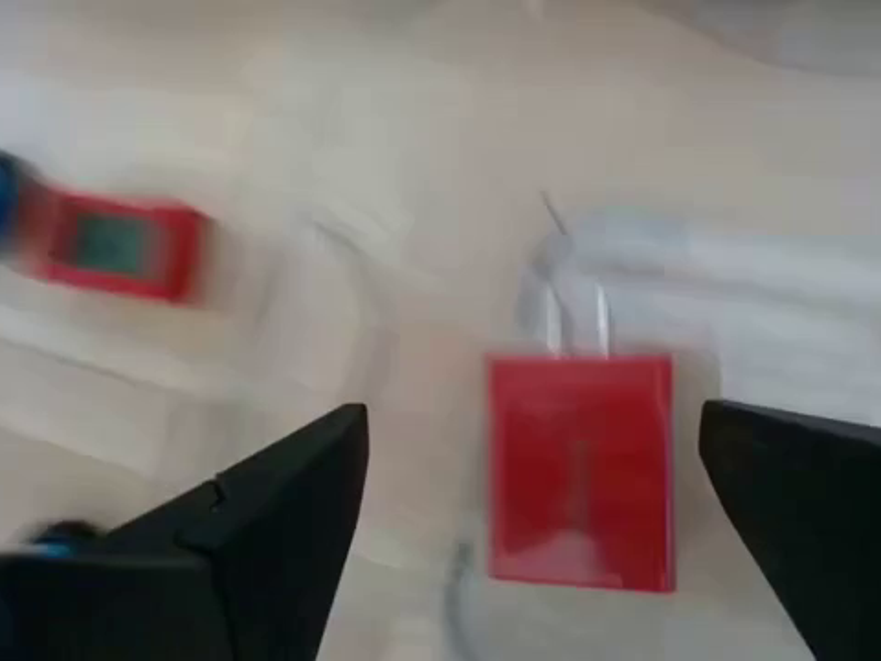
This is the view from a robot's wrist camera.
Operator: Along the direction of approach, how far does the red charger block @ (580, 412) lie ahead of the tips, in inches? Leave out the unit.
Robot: 1.2
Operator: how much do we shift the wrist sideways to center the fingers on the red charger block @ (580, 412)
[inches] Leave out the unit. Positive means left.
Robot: -0.5
